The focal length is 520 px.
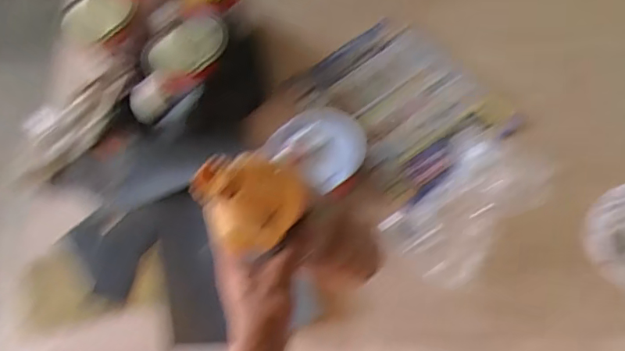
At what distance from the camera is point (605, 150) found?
0.853 metres

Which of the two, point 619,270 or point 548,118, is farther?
point 548,118

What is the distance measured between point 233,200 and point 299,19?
594 mm

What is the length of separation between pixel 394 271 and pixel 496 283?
0.140 metres

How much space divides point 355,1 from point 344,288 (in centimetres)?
51.5

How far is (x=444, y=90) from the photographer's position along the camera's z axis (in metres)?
0.875

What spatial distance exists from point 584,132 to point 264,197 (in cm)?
67.7

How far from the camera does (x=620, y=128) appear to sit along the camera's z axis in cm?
85.9

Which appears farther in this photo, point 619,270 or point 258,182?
point 619,270

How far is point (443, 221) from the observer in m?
0.747

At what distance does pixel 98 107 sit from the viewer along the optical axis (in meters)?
0.900

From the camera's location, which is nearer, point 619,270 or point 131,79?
point 619,270

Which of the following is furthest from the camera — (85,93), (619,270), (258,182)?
(85,93)

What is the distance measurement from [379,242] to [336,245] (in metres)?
0.230

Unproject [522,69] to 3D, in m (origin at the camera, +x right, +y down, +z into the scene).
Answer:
(0.374, -0.190, 0.924)

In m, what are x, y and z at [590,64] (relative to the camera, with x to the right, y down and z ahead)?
(0.483, -0.194, 0.904)

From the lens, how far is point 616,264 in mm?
726

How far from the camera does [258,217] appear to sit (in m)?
0.427

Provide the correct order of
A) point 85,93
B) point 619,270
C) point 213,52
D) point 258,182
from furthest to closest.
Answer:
1. point 85,93
2. point 213,52
3. point 619,270
4. point 258,182

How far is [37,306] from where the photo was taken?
790 millimetres

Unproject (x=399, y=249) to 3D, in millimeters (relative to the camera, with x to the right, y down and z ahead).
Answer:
(124, 107, 742)

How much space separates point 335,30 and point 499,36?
0.297 m

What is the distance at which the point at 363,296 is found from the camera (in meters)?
0.718
